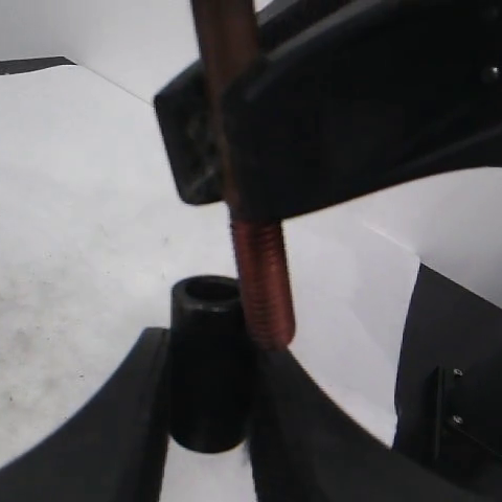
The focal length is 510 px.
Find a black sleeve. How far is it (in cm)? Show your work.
Position in the image: (209, 361)
Endpoints: (208, 275), (214, 453)
Apparent size = √((214 - 208)² + (453 - 275)²) = 178 px
Actual size ≈ 3.8 cm
Depth = focal length · actual size / apparent size = 510 · 3.8 / 178 = 10.9 cm
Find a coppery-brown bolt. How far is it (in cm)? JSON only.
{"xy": [264, 283], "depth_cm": 9.5}
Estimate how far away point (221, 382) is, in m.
0.107
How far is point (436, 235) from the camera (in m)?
0.671
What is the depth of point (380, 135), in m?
0.080
